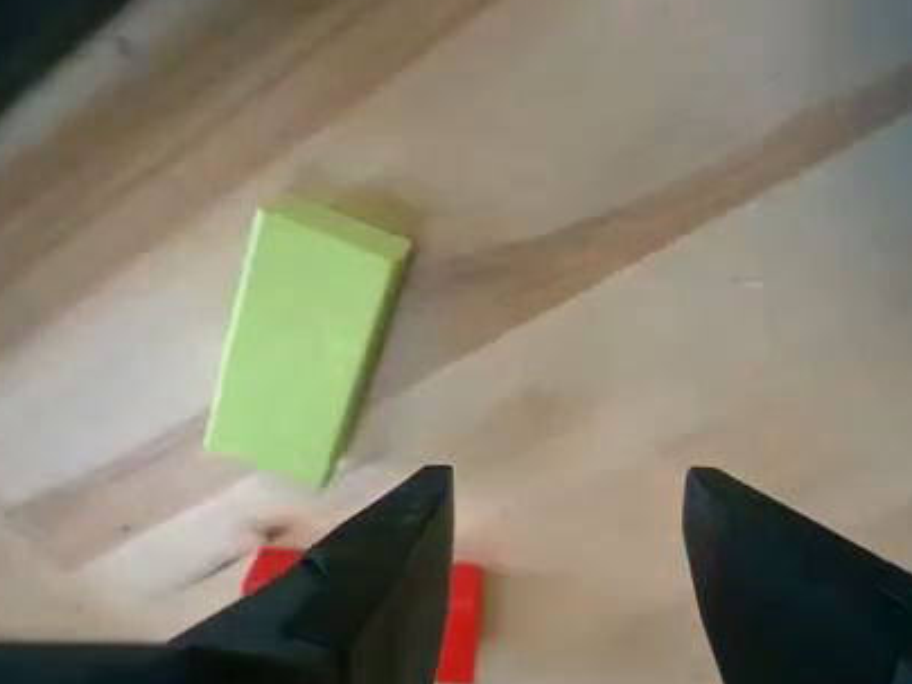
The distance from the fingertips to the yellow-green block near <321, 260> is seven centimetres.
